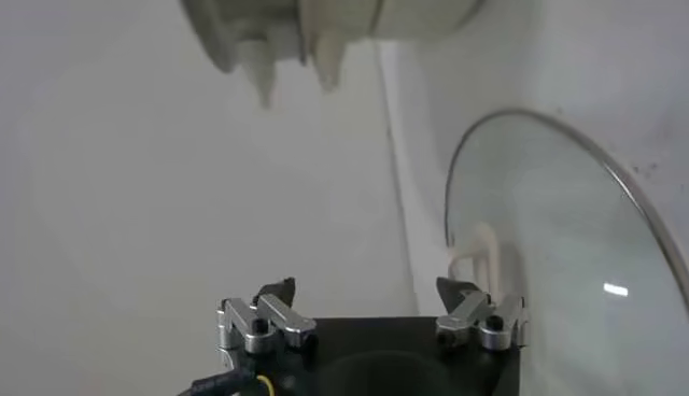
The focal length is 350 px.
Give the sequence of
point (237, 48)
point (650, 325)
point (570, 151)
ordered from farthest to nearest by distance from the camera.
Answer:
point (237, 48), point (570, 151), point (650, 325)

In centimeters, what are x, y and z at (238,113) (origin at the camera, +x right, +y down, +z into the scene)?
(-18.5, -14.9, 59.8)

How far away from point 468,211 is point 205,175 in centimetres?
43.8

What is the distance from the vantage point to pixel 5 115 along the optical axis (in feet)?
1.83

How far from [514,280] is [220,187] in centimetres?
47.8

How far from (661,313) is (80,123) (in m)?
0.74

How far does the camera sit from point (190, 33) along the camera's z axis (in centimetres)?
57.6

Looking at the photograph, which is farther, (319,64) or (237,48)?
(319,64)

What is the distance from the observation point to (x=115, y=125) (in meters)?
0.58

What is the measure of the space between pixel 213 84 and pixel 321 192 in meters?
0.26

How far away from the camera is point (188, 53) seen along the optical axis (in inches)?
22.78

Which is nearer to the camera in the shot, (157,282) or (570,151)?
(570,151)

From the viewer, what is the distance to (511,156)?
284 mm

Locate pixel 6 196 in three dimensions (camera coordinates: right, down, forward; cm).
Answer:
(-55.4, -0.8, 57.0)

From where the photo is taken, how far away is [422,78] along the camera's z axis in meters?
0.44

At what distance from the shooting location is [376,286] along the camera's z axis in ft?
2.16

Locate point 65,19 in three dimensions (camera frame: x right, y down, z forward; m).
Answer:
(-0.447, -0.286, 0.554)

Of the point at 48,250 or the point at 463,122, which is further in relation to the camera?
the point at 48,250

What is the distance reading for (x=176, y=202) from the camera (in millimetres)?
600

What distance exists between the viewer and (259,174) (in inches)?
24.08

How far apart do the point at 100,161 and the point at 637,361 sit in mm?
708

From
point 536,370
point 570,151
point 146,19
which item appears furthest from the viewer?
point 146,19

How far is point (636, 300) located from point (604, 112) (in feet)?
0.35
